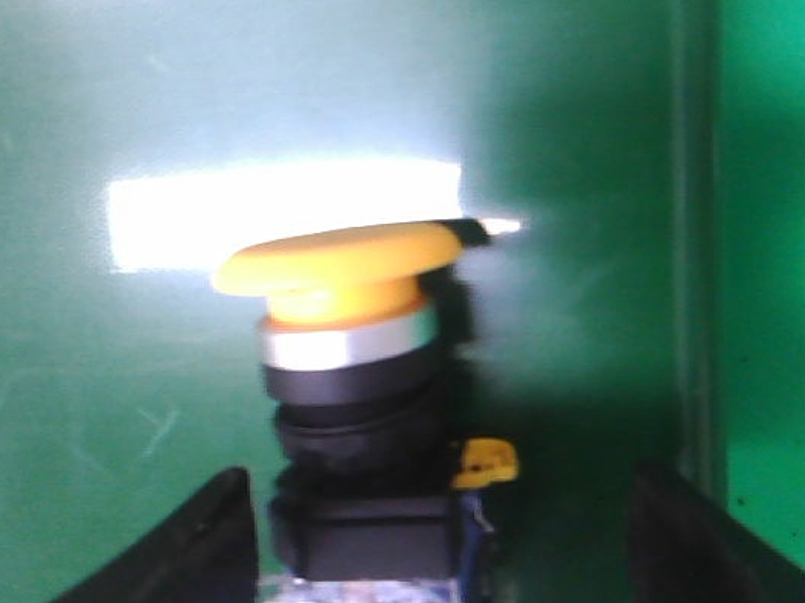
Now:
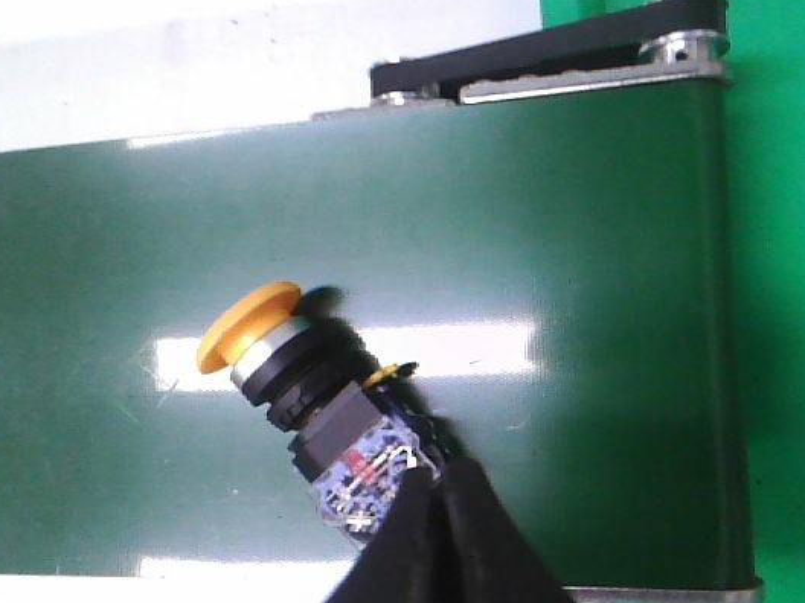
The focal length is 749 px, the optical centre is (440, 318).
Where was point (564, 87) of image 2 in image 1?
out of view
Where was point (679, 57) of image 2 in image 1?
out of view
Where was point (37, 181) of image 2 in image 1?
out of view
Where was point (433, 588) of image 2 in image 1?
on the gripper
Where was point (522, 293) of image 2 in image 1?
hidden
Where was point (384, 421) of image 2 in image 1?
moved
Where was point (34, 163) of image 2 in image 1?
out of view
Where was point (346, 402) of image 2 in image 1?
moved
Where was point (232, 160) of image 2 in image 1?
out of view
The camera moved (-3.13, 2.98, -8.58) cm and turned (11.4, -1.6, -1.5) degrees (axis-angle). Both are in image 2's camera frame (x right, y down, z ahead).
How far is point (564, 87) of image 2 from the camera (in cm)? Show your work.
In image 1: out of view, so can't triangulate
Estimated depth ≈ 22.8 cm
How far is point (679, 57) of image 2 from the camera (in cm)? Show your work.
In image 1: out of view, so can't triangulate
Estimated depth ≈ 22.4 cm
